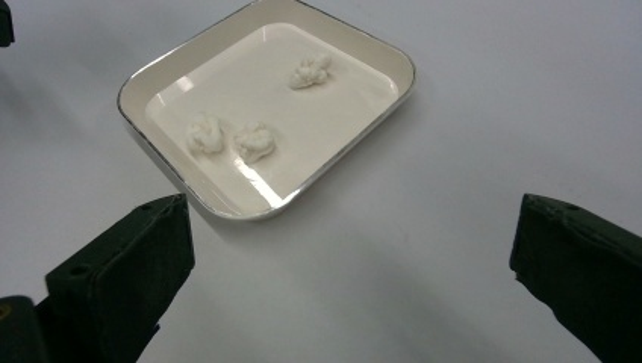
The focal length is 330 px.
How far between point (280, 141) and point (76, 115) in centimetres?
15.4

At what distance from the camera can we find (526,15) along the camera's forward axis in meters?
0.243

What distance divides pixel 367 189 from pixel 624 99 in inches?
6.48

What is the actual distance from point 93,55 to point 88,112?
0.231 ft

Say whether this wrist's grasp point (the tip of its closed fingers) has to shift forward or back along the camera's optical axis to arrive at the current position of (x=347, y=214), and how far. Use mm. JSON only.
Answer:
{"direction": "forward", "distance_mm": 58}

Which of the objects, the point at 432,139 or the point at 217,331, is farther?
the point at 432,139

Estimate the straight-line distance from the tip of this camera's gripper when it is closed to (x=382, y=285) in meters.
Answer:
0.058

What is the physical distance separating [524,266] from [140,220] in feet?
0.303

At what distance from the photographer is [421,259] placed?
0.154 meters

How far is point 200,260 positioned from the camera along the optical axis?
164 mm

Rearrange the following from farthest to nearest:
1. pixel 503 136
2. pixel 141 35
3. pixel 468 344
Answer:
pixel 141 35, pixel 503 136, pixel 468 344

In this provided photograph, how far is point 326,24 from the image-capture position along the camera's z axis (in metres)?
0.235

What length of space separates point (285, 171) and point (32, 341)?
0.465 feet

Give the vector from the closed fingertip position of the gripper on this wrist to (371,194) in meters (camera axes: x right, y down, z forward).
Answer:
(0.019, 0.001, 0.063)

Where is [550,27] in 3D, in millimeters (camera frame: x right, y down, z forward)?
(165, -110, 233)

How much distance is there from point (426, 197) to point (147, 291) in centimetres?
13.8

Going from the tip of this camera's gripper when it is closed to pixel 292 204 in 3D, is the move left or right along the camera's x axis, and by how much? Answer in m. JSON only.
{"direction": "left", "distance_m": 0.023}

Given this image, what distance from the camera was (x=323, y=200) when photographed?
17.6 cm

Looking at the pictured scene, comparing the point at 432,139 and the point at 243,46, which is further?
the point at 243,46

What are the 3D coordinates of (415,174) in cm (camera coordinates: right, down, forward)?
(5.2, -0.3, 17.9)

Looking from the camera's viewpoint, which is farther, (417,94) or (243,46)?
(243,46)

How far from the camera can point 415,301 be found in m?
0.144

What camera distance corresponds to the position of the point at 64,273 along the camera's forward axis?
0.057 m

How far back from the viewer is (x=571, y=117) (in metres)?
0.190

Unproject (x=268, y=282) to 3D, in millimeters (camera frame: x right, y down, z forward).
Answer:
(-24, 48, 155)

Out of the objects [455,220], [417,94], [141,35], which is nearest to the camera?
[455,220]

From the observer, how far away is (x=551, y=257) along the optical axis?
74mm
